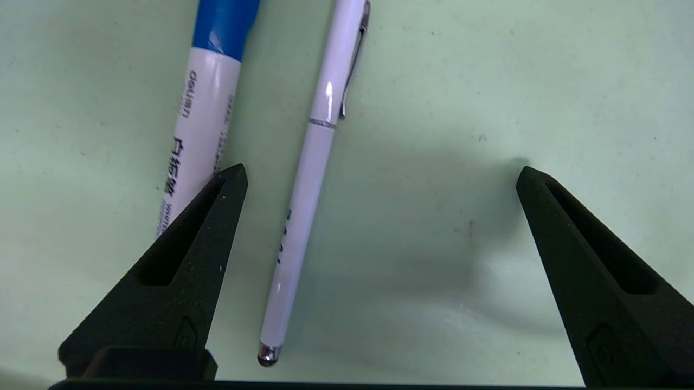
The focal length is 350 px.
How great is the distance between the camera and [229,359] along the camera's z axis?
5.04 inches

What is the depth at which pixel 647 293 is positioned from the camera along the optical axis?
0.262 feet

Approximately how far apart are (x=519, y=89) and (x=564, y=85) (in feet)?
0.05

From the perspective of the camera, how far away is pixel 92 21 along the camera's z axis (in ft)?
0.36

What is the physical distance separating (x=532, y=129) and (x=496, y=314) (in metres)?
0.07

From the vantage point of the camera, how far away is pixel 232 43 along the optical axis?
4.09 inches

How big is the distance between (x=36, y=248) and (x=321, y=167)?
103 mm

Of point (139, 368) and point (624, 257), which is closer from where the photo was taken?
point (139, 368)

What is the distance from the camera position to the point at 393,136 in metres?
0.12

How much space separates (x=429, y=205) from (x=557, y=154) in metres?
0.05

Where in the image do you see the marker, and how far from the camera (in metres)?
(204, 124), 0.106 metres

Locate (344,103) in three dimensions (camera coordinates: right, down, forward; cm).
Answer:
(-0.2, -3.1, 11.4)

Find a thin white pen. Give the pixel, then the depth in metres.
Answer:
(312, 179), 0.114 metres

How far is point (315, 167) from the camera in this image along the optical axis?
114 mm

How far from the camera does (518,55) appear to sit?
0.368 feet

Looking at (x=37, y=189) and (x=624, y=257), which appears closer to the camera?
(x=624, y=257)

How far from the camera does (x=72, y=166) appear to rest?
117 mm

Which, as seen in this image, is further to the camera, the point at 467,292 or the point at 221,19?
the point at 467,292

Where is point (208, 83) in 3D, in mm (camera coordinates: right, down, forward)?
(-42, -34, 104)
